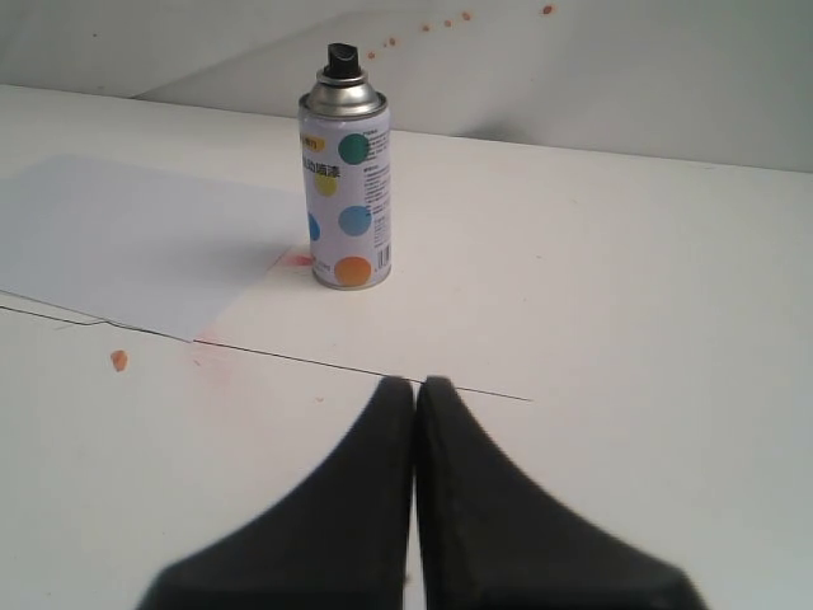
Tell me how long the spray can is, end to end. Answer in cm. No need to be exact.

17 cm

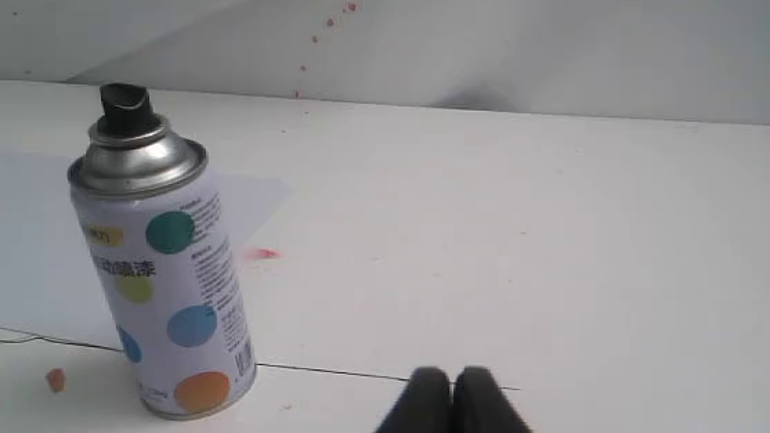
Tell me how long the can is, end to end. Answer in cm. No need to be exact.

17 cm

